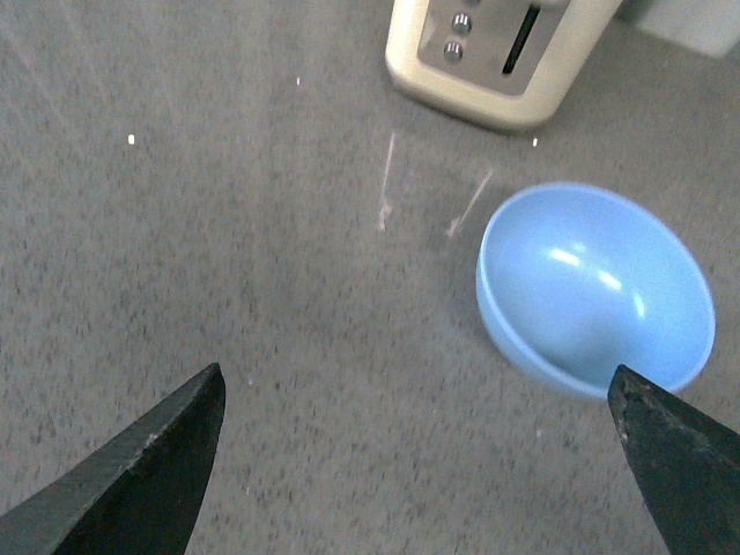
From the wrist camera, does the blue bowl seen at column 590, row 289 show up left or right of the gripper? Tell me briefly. Hmm, right.
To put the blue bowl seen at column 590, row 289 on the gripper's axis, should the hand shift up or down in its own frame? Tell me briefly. You'd move down.
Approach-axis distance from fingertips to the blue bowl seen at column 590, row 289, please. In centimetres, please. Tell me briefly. 18.7cm from the fingertips.
